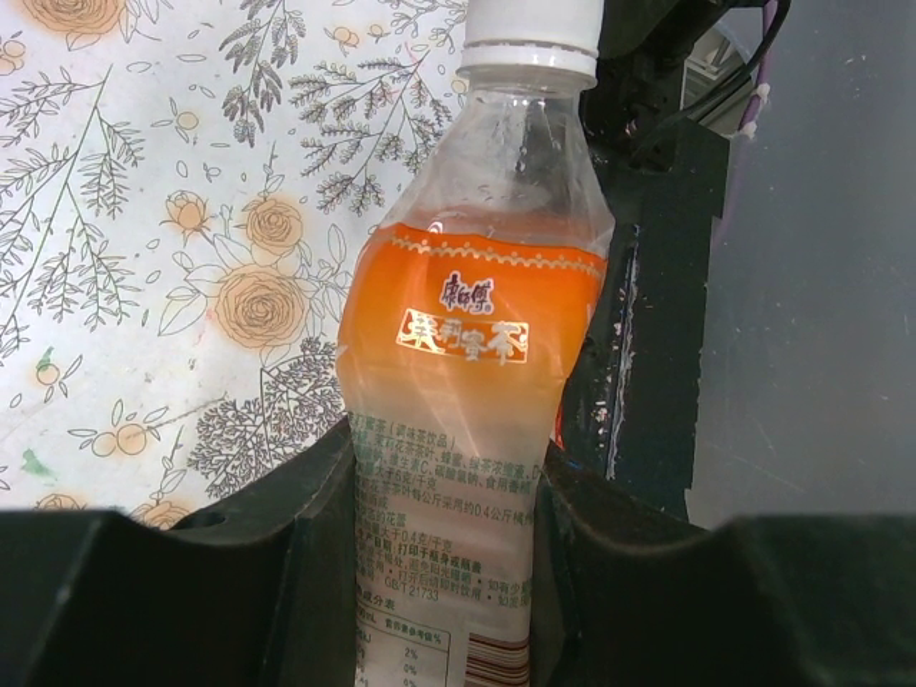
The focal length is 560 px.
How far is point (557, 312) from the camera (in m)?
0.10
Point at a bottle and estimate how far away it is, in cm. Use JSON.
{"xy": [478, 279], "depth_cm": 9.8}
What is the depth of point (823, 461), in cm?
35.6
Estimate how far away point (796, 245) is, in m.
0.39
